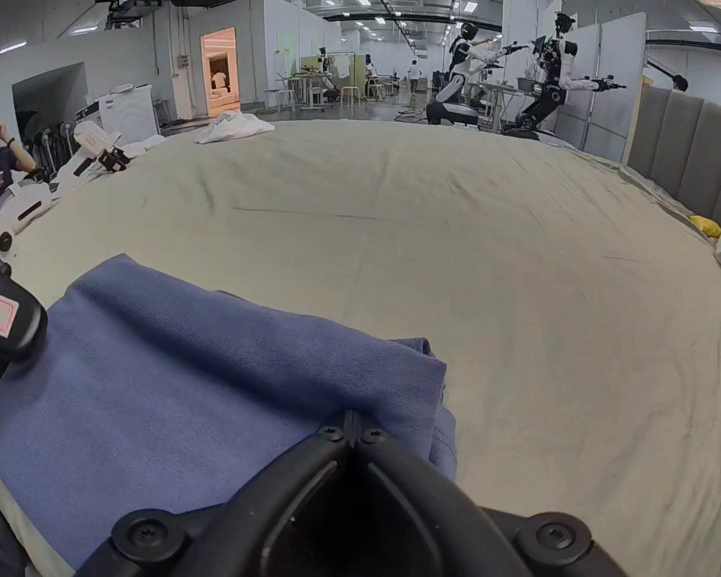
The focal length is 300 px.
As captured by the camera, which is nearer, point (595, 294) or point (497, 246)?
point (595, 294)

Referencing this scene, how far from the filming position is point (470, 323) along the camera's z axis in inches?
7.28

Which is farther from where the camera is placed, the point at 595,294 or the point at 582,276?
the point at 582,276

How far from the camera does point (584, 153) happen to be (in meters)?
0.761

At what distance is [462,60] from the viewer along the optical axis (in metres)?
2.878

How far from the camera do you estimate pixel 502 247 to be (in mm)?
259

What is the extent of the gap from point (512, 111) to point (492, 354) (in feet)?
16.466

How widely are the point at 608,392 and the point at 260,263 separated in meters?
0.272

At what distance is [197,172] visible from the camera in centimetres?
45.1

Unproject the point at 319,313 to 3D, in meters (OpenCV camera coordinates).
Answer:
(-0.027, 0.016, 0.191)

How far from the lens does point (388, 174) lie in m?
0.411

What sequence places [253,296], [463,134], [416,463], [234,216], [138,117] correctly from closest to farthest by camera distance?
[416,463] < [253,296] < [234,216] < [463,134] < [138,117]

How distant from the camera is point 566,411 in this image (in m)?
0.131

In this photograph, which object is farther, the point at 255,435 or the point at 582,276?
the point at 582,276

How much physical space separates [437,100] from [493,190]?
395.8cm

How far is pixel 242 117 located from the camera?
76.0cm

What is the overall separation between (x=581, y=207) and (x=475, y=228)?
0.244 metres

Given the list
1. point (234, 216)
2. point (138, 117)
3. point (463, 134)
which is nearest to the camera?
point (234, 216)

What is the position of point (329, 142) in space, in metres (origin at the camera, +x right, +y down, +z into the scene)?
(-0.066, -0.313, 0.583)

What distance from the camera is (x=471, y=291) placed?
0.210m

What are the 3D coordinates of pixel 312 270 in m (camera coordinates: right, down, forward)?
(-0.037, -0.014, 0.226)

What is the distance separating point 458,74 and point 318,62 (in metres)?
3.886
